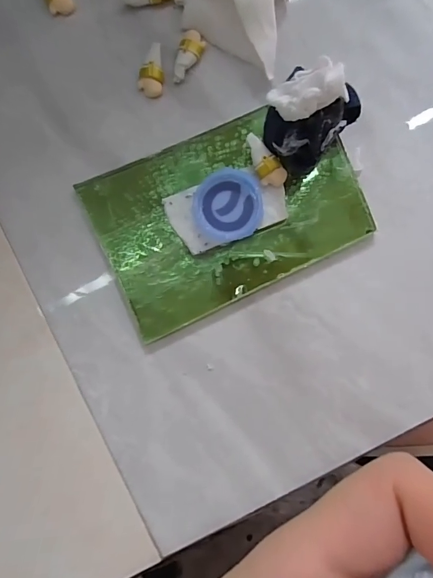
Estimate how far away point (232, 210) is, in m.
0.144
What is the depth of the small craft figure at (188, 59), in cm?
15.3
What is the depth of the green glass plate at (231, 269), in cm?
15.0
